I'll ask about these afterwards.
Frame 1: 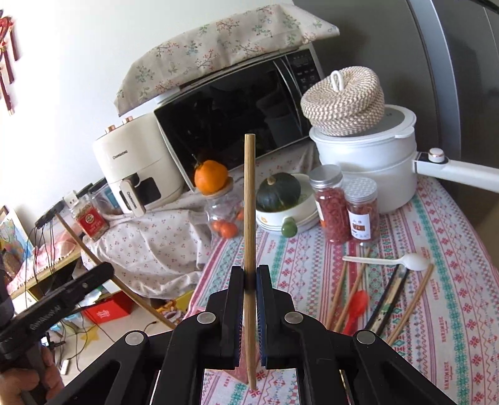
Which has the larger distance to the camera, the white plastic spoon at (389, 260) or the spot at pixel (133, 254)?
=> Looks like the spot at pixel (133, 254).
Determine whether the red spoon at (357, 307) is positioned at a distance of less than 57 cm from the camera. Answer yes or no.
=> Yes.
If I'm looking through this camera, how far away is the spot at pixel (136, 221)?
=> That's 67.0 cm.
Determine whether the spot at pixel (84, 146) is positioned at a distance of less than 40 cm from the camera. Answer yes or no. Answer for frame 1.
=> No.
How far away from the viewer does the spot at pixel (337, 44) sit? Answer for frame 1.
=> Somewhere near 57.0 cm.
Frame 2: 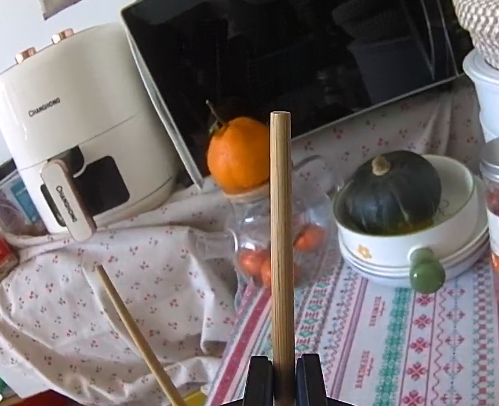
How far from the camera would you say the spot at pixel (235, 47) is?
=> Roughly 49.3 cm from the viewpoint.
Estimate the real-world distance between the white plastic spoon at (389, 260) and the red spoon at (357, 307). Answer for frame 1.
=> The distance is about 10.4 cm.
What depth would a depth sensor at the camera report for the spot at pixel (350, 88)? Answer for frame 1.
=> That's 35.2 cm.
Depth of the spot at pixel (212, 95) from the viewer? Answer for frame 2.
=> 51.3 cm from the camera.
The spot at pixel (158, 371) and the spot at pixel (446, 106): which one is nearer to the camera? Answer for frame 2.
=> The spot at pixel (158, 371), by the look of it.
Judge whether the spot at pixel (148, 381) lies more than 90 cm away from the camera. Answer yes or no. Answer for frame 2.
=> No.
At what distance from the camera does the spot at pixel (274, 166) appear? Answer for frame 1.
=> It's about 67.5 cm away.
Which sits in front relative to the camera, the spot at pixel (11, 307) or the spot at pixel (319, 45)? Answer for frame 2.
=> The nearer one is the spot at pixel (319, 45).
